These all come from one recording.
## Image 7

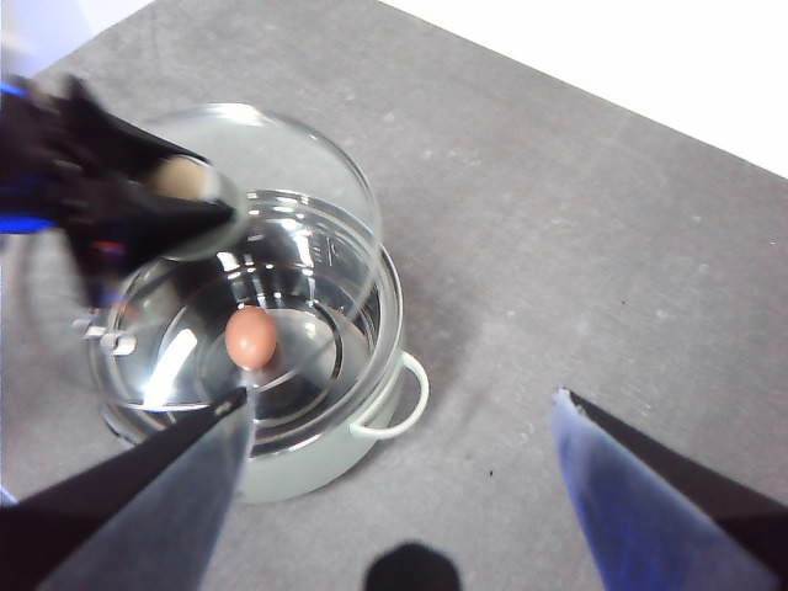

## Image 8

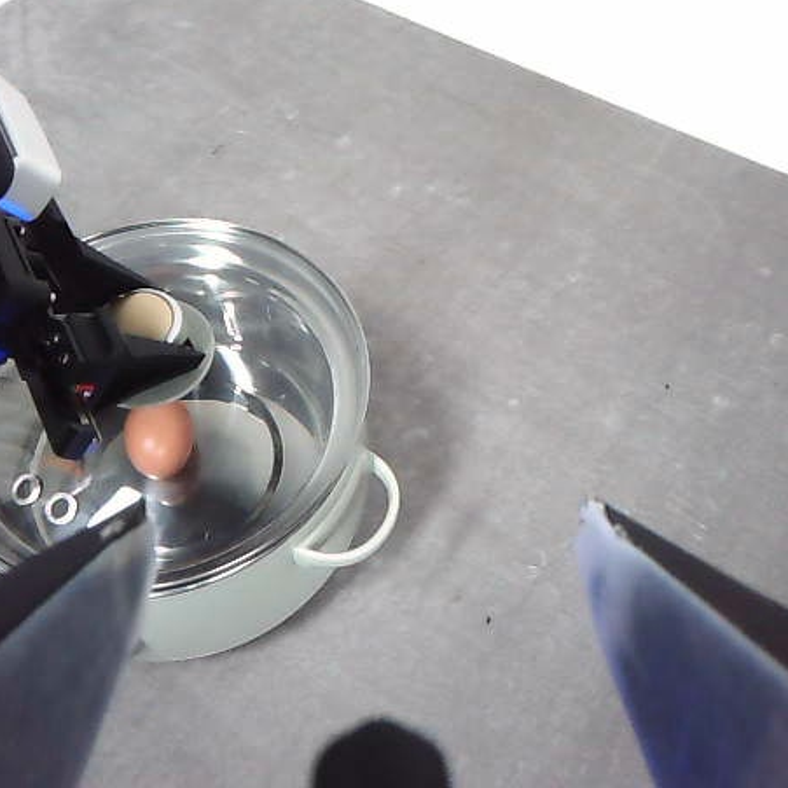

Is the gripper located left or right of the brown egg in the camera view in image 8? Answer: right
